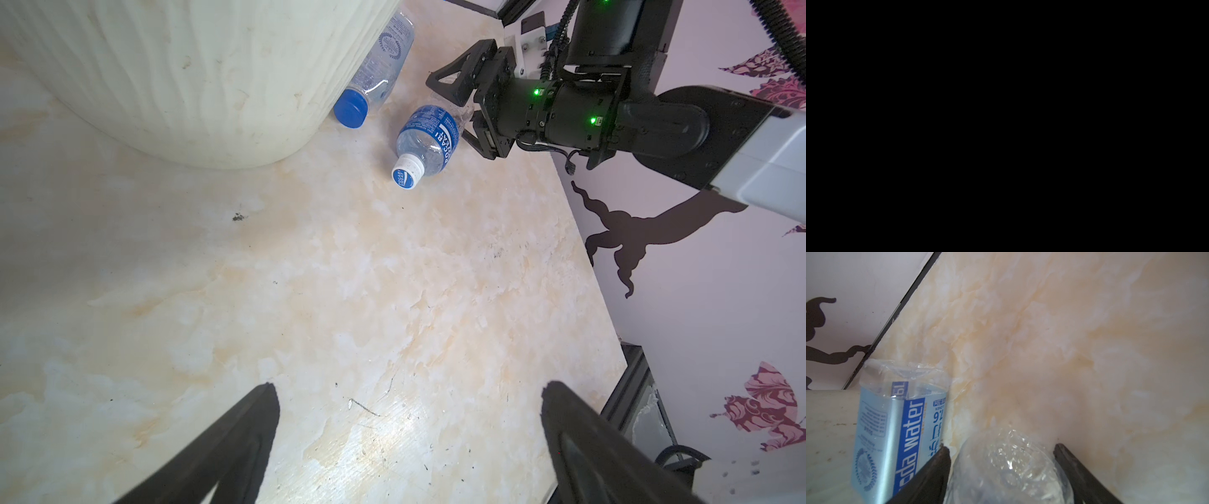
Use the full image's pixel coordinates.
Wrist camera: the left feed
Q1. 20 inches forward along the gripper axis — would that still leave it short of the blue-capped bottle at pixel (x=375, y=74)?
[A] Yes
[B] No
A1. [B] No

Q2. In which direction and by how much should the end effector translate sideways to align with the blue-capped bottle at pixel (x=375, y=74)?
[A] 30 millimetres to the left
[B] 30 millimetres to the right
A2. [A] 30 millimetres to the left

